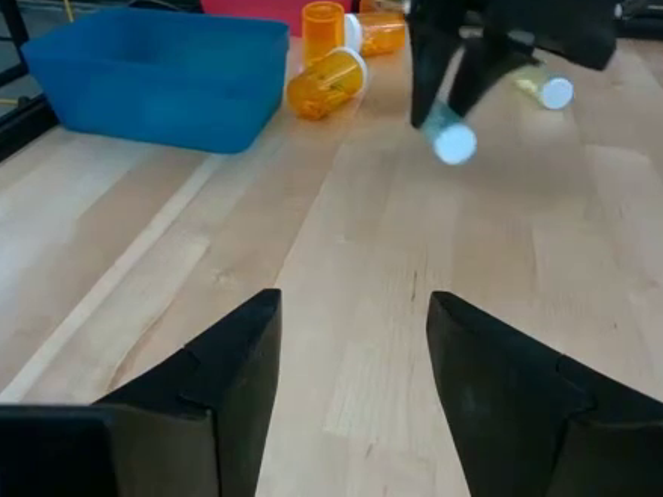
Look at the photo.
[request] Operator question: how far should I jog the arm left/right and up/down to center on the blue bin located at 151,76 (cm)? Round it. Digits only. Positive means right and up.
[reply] -13, +4
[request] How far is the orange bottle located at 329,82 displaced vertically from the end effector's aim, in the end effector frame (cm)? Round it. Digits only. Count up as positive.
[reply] +3
